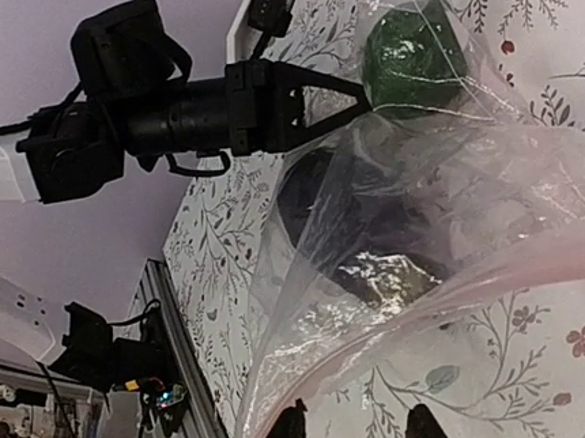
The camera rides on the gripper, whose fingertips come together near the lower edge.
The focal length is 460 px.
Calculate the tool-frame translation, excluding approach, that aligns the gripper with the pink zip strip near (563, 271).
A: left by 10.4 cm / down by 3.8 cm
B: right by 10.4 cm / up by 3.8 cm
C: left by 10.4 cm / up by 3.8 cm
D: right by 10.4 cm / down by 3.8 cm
D: right by 10.4 cm / down by 3.8 cm
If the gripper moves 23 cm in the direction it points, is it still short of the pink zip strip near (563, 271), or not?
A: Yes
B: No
B: No
